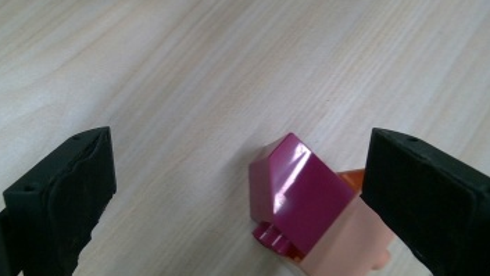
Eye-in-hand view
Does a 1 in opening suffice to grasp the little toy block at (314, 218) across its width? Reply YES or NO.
NO
